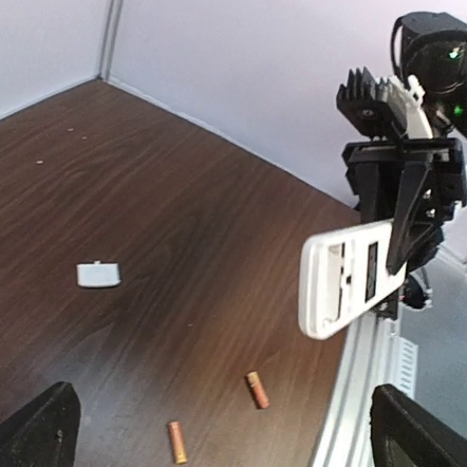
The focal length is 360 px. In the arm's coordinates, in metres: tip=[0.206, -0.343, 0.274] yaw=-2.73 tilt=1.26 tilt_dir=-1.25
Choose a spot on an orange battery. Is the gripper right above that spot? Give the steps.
Orange battery: at (251, 377)
Where the gripper would land: below the picture
Gap right in the picture ≈ 0.109 m
Gap up in the picture ≈ 0.126 m
Picture right, in the arm's axes = (cos(yaw), sin(yaw)) = (cos(-2.73), sin(-2.73)) = (-0.916, -0.400)
Picture up, in the arm's axes = (-sin(yaw), cos(yaw)) = (0.400, -0.916)
Move = gap right × picture right + gap up × picture up = 0.109 × (-0.916, -0.400) + 0.126 × (0.400, -0.916) = (-0.049, -0.159) m
New position = tip + move = (0.206, -0.343) + (-0.049, -0.159) = (0.157, -0.502) m
Distance to move = √((-0.049)² + (-0.159)²) = 0.166 m
Lined up (within 0.02 m)? 0.166 ≥ 0.02, so no
